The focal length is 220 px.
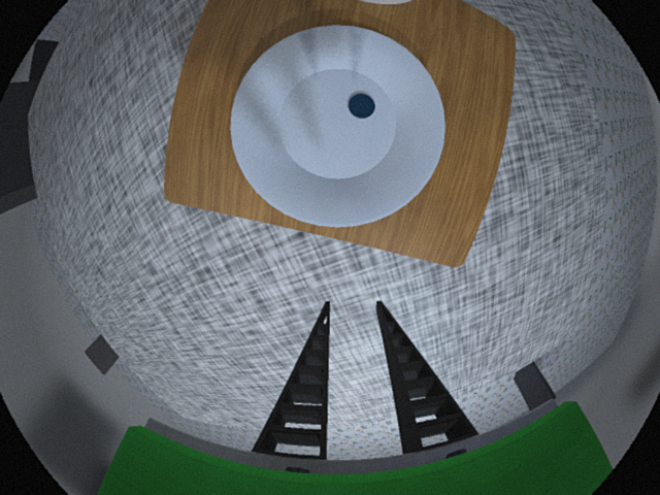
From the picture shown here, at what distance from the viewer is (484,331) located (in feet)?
0.722

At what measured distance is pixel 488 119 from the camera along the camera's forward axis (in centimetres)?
13.3

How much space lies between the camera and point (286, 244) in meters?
0.189

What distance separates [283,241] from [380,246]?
0.082 metres

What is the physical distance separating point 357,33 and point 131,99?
23.5 centimetres

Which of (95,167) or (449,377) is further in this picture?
(449,377)

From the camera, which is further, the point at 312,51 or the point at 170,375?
the point at 170,375

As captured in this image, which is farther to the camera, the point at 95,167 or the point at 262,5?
the point at 95,167

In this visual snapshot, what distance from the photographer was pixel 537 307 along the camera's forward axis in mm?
205

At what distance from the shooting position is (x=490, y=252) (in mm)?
180

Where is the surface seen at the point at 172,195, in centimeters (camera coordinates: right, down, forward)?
(-15.1, -5.0, 17.4)

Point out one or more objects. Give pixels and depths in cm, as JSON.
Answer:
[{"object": "plate", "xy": [321, 135], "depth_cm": 14.8}, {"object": "coin", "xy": [361, 105], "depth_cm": 13.6}]

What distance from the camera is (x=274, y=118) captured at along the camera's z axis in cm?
14.3

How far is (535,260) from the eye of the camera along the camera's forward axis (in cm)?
18.0

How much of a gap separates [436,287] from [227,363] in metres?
0.286

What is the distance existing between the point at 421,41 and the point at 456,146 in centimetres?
9.4

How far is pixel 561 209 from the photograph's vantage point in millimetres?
154

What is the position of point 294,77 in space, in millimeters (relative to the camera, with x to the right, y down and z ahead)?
(-26, -124, 129)
